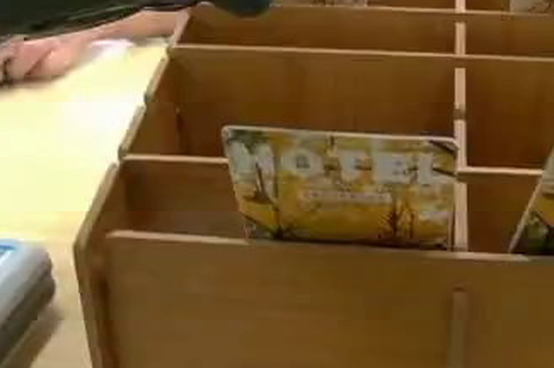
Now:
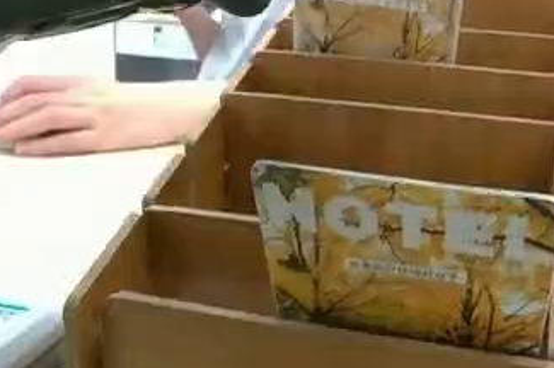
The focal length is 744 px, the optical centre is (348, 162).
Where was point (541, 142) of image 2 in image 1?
[442, 73]
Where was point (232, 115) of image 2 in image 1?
[179, 65]
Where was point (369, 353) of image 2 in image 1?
[322, 259]
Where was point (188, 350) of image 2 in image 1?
[179, 271]
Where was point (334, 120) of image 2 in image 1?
[269, 64]
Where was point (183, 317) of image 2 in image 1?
[172, 246]
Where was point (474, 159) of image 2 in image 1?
[390, 89]
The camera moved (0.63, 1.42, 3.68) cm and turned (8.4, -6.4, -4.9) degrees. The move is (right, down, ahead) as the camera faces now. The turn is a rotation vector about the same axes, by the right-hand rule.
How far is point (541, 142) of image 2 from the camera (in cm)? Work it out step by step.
Same point in image 1: (442, 73)
Lens distortion: small
Corrected for the turn = (442, 73) rotated by (-8.4, 6.4, 4.9) degrees = (530, 194)
Shift in y = 194 - 142 = 52 px
Pixels from centre = 194 - 162 = 32 px
Depth = (focal length · move down - pixels from centre · move ahead) / shift = (744 · 1.42 - 32 · 3.68) / 52 = (1056.48 - 117.76) / 52 = 938.72 / 52 = 18.1 cm
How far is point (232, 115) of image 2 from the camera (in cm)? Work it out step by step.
Same point in image 1: (179, 65)
Lens distortion: small
Corrected for the turn = (179, 65) rotated by (-8.4, 6.4, 4.9) degrees = (270, 165)
Shift in y = 165 - 115 = 50 px
Pixels from centre = 165 - 162 = 3 px
Depth = (focal length · move down - pixels from centre · move ahead) / shift = (744 · 1.42 - 3 · 3.68) / 50 = (1056.48 - 11.04) / 50 = 1045.44 / 50 = 20.9 cm
